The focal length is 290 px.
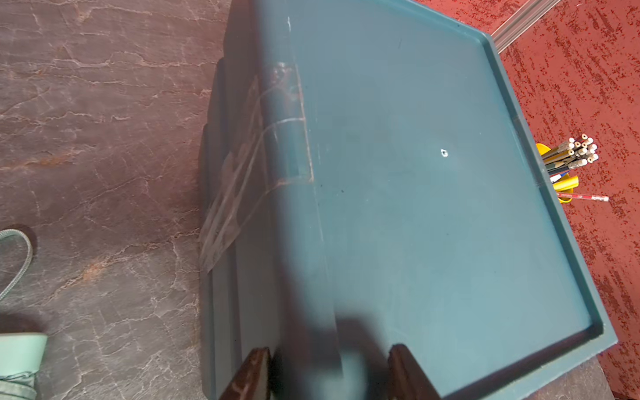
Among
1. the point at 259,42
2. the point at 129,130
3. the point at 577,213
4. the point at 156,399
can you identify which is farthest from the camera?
the point at 577,213

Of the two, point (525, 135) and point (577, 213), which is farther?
point (577, 213)

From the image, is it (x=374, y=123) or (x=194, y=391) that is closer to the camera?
(x=374, y=123)

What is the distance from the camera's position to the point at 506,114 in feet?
0.654

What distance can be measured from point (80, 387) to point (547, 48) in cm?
88.4

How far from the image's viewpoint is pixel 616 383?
0.555 m

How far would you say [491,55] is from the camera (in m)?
0.211

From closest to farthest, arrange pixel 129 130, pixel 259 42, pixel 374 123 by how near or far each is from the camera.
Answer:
pixel 259 42
pixel 374 123
pixel 129 130

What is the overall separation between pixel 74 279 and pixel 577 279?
0.358 m

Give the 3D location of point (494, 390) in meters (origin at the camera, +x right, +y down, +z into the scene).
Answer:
(0.069, 0.070, 0.115)

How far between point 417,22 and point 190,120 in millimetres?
258

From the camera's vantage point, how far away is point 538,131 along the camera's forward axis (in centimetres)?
64.0

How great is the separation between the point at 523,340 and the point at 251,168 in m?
0.143

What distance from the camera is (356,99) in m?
0.138

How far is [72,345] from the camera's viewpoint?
0.232 meters

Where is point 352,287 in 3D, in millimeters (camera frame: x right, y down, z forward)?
(12, 29, 104)

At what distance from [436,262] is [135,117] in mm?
321

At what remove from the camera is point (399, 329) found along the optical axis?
106 mm

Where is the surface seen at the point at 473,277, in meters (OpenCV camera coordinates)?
(0.071, 0.033, 0.135)

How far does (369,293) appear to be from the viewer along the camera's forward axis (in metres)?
0.107

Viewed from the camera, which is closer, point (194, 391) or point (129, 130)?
point (194, 391)

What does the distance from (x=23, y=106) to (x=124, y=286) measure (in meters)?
0.179

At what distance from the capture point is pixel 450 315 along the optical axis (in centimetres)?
12.1
